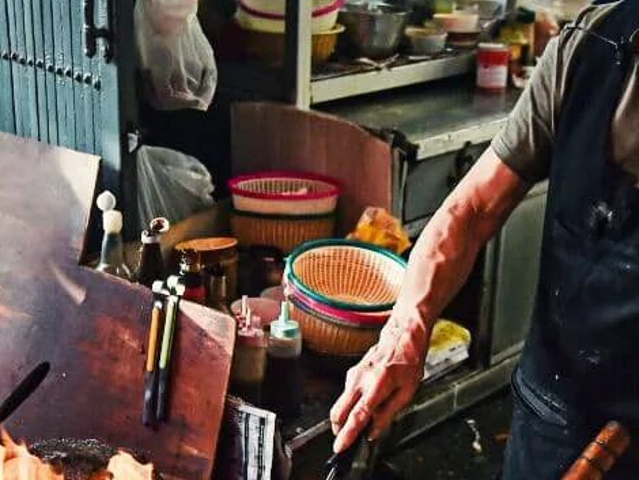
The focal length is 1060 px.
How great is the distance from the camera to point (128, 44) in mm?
3122

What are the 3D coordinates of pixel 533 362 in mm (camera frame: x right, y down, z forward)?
(413, 237, 2015)

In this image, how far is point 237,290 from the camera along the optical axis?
11.1 ft

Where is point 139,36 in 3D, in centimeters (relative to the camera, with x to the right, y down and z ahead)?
(-55, -64, 344)

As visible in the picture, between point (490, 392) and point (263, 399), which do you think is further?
point (490, 392)

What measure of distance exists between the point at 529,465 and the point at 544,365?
21 centimetres

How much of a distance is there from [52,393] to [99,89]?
91cm

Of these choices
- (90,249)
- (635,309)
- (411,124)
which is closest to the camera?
(635,309)

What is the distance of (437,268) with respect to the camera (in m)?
2.00

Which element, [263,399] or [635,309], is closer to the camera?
[635,309]

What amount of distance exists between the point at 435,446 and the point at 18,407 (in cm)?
179

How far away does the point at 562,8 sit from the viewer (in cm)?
479

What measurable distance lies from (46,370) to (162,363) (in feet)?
1.25

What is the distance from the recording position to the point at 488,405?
4.40 m

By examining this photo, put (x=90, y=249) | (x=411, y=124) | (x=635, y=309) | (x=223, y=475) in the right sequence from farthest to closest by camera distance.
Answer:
(x=411, y=124) > (x=90, y=249) > (x=223, y=475) > (x=635, y=309)

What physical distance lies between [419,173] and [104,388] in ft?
4.95

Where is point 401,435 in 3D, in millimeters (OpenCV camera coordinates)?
(311, 735, 3968)

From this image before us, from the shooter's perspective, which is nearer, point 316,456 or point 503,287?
point 316,456

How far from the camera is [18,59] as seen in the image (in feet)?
11.4

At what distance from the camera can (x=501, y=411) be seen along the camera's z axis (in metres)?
4.36

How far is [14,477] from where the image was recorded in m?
2.28

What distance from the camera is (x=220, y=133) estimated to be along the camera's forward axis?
4.20 metres

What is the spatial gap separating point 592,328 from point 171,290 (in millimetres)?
1141
